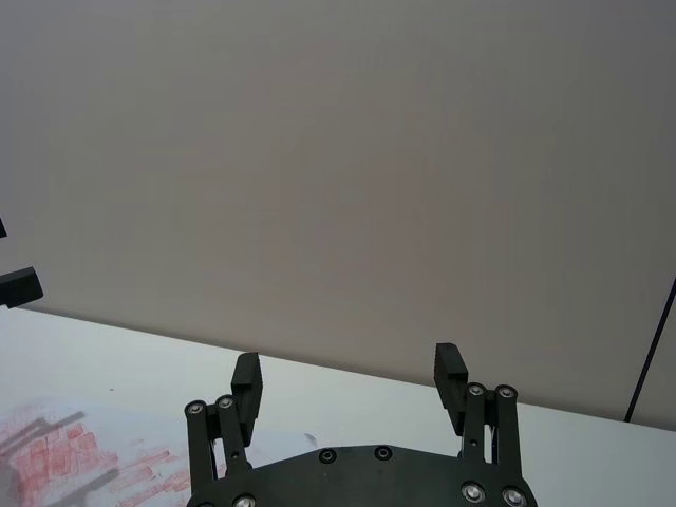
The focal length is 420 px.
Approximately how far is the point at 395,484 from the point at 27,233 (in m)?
0.547

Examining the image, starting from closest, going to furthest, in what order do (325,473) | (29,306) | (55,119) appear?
(325,473) → (55,119) → (29,306)

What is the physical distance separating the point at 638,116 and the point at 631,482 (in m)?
0.298

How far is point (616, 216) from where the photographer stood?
34.4 cm

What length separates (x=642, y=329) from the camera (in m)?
0.375

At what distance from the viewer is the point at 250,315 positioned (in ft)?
1.501

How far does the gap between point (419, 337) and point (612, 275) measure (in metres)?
0.183

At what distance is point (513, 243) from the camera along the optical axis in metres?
0.370

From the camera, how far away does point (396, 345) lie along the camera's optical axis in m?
0.435

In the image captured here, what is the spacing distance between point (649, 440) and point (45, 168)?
0.664 m

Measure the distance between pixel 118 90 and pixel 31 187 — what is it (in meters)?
0.166

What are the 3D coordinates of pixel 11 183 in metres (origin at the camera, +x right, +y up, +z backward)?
(-0.367, 0.079, -0.458)

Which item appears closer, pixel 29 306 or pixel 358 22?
pixel 358 22

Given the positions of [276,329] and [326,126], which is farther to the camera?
[276,329]

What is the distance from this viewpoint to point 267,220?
1.352ft

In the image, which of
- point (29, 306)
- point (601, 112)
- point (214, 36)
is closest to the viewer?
point (601, 112)

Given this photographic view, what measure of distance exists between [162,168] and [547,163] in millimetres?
358

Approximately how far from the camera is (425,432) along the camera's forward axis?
0.381 metres

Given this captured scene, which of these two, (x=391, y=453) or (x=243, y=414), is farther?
(x=243, y=414)

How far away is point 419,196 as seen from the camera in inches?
14.67

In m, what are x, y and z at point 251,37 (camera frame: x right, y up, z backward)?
(-0.075, 0.185, -0.352)

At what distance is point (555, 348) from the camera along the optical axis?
1.314 ft

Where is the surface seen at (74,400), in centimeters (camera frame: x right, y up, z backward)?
(-25.0, -13.8, -38.7)
